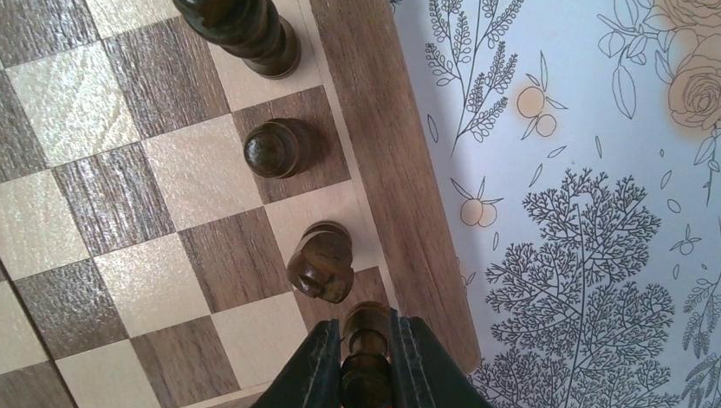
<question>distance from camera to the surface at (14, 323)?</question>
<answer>The camera is 5.0 in from the surface at (14, 323).</answer>
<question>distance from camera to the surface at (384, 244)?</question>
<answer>The camera is 4.9 in from the surface at (384, 244).</answer>
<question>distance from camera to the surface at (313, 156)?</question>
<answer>The camera is 4.2 in from the surface at (313, 156).</answer>
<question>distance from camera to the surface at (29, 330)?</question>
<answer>The camera is 5.0 in from the surface at (29, 330).</answer>
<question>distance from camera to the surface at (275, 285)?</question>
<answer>The camera is 5.0 in from the surface at (275, 285).</answer>
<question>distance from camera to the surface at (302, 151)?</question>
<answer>The camera is 3.6 in from the surface at (302, 151).</answer>
